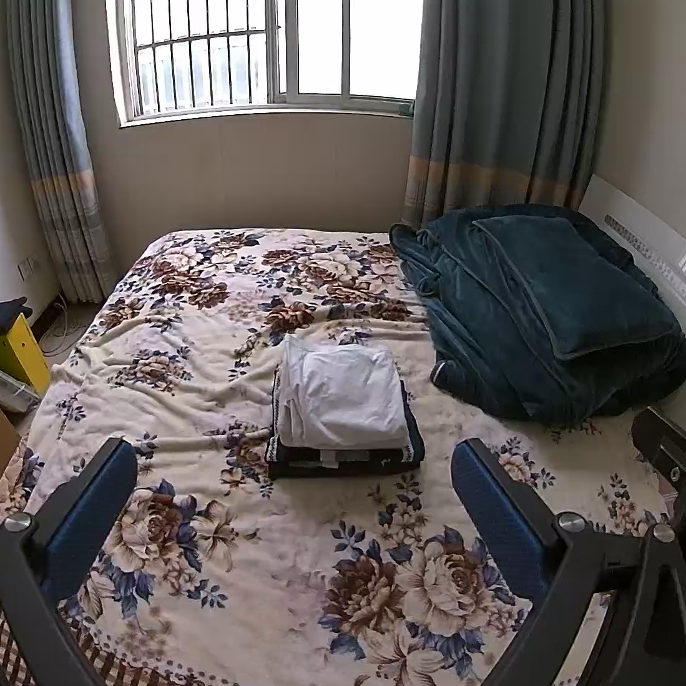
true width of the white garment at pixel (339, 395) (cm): 22.7
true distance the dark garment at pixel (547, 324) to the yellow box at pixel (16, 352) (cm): 178.5
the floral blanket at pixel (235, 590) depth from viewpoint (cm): 51.9
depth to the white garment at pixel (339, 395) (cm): 67.7
